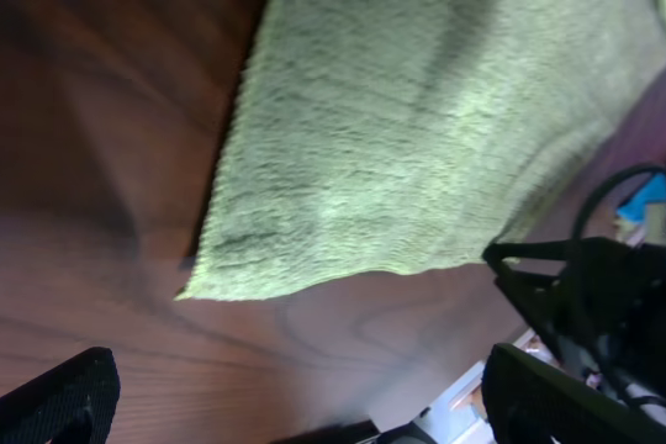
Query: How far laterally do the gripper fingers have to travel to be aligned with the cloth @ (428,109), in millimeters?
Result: Looks like 51 mm right.
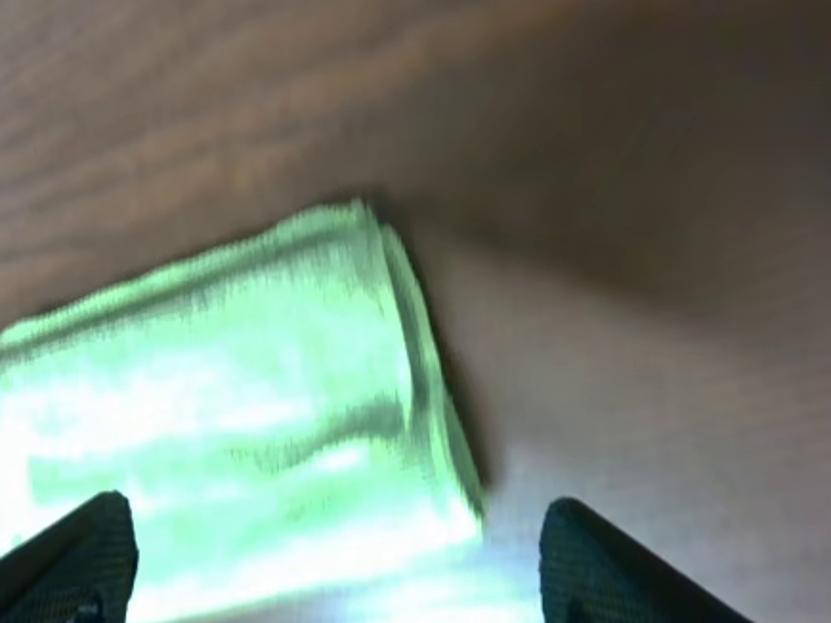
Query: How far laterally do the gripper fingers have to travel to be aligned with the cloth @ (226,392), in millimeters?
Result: Looks like 32 mm left.
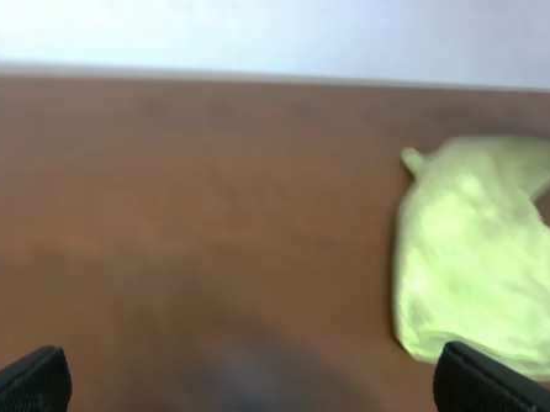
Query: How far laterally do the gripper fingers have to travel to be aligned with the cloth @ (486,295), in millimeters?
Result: Looks like 180 mm right.
